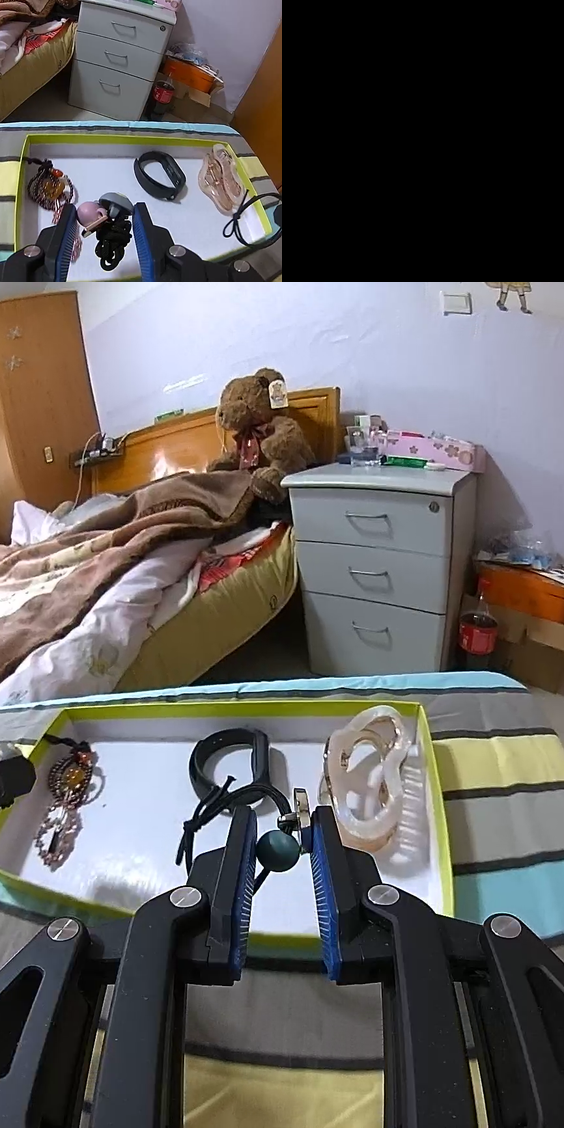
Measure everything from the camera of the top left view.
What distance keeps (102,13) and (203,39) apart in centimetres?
68.0

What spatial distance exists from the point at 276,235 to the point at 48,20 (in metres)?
1.038

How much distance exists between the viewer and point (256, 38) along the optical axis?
1095 millimetres

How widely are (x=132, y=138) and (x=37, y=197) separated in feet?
0.403

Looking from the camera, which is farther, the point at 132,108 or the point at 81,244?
the point at 132,108

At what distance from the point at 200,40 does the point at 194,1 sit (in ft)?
0.792

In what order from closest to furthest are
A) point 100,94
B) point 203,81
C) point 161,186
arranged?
1. point 161,186
2. point 100,94
3. point 203,81

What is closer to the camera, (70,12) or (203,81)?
(70,12)

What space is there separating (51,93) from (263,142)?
111.4 centimetres

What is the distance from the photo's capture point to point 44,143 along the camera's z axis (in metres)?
0.217

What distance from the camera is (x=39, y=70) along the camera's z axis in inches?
27.37

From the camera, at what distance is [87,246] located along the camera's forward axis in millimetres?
173

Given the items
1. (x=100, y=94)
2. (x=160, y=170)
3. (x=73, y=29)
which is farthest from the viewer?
(x=100, y=94)

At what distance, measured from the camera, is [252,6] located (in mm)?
982

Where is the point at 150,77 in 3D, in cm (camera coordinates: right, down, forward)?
(4.6, -27.4, 92.4)

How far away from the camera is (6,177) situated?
7.57 inches

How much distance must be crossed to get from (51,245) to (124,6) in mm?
866

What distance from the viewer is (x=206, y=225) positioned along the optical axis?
0.232 m

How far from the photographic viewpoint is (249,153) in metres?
0.371

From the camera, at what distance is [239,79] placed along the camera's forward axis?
4.205ft

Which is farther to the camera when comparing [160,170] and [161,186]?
[160,170]

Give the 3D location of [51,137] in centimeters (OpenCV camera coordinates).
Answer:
(-9.3, -0.5, 21.5)

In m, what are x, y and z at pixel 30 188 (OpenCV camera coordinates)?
(-0.105, 0.046, 0.187)
